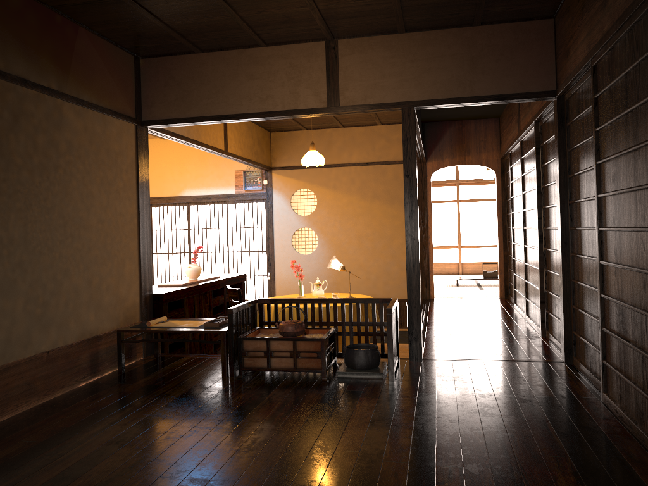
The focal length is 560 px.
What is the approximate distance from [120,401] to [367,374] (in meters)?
1.65

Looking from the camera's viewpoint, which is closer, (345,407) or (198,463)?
(198,463)

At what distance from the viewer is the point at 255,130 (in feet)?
26.2

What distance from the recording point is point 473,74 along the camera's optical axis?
4342 mm

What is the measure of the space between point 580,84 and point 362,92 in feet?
5.26

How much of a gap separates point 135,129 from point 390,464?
11.7 feet

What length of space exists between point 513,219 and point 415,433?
475 centimetres

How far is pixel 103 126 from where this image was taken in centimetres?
435

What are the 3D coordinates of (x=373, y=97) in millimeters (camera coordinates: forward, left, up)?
(4493, -398, 1038)

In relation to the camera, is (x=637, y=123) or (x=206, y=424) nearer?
(x=637, y=123)

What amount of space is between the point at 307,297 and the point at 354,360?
276 cm

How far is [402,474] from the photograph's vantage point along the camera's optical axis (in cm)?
238

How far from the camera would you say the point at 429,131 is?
8222 millimetres

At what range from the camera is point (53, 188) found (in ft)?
12.4

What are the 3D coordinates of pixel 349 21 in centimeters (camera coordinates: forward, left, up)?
(420, -19, 154)

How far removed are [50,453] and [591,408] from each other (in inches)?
113

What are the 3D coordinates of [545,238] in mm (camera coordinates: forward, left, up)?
(5199, -2050, -112)

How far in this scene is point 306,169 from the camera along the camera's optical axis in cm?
859

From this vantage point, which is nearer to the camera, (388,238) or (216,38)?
(216,38)

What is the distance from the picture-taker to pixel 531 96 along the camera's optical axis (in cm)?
425

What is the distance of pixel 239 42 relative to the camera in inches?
180

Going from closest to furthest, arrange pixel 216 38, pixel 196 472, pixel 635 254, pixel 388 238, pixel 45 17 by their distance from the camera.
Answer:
pixel 196 472, pixel 635 254, pixel 45 17, pixel 216 38, pixel 388 238

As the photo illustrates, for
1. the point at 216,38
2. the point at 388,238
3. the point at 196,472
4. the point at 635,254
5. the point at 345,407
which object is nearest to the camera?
the point at 196,472
